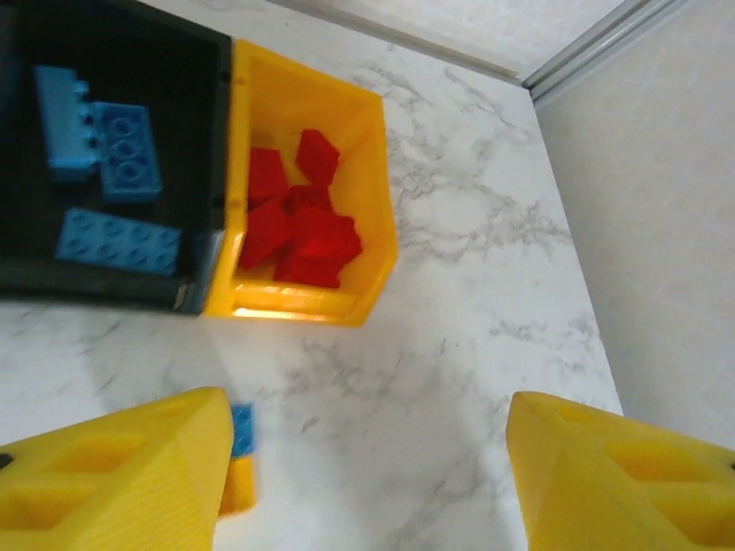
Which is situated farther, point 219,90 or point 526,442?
point 219,90

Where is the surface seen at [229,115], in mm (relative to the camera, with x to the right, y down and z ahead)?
(-86, -99, 281)

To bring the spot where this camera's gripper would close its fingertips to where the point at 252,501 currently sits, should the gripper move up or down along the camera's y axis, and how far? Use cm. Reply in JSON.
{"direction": "down", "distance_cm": 11.2}

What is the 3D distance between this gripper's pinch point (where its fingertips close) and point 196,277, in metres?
0.203

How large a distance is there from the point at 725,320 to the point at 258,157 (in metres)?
0.536

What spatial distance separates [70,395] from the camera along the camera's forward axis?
0.852ft

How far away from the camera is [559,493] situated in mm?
70

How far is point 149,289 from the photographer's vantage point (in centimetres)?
26.4

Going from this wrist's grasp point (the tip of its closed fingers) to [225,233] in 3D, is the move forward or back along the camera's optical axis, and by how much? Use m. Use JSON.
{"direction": "forward", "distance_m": 0.163}

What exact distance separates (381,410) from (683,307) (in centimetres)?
41.5

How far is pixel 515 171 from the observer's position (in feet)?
1.882

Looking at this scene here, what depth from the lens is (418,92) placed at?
0.514m

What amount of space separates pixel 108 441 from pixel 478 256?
0.449m

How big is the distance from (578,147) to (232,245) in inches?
22.42

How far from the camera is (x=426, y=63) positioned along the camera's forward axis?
1.767ft

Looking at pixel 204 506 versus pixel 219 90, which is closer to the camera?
pixel 204 506

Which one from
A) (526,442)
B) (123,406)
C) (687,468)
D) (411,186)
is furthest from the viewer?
(411,186)

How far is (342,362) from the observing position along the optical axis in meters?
0.361

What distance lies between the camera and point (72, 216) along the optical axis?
0.265m

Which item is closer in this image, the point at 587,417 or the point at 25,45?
the point at 587,417

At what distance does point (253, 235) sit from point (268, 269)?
0.037 m

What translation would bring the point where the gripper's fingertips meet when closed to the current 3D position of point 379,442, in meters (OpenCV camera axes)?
(0.010, 0.105, 0.263)

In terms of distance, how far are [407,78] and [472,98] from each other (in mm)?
107

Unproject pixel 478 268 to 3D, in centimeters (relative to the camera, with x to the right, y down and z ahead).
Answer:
(12.0, -0.6, 48.2)

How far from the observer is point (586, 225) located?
25.10 inches

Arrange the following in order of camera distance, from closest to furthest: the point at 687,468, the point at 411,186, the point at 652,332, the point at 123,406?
the point at 687,468
the point at 123,406
the point at 411,186
the point at 652,332

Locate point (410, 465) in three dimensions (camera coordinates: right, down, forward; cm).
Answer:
(3.7, 15.7, 36.7)
